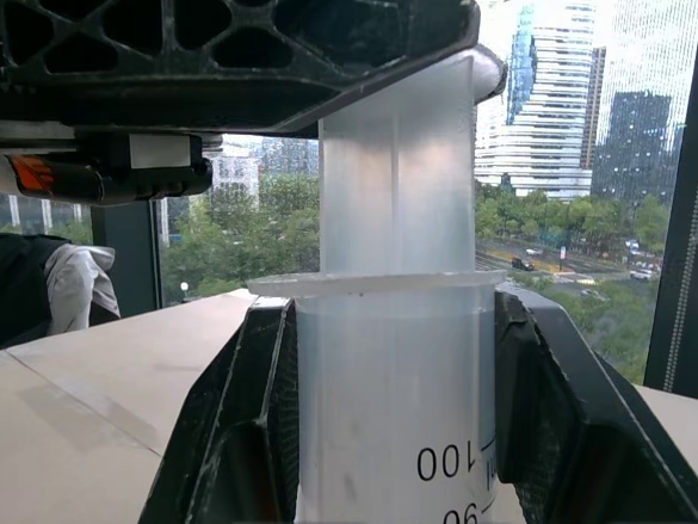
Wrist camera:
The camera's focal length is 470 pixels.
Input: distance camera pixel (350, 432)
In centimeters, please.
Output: 8.1 cm.
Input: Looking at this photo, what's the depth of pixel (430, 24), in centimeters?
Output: 6.5 cm.
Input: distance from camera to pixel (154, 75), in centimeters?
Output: 6.5 cm.
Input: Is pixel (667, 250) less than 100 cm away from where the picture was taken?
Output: Yep.
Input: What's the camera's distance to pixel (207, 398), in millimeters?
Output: 66 mm.
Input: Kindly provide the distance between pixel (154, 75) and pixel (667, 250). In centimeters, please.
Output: 73.2 cm.
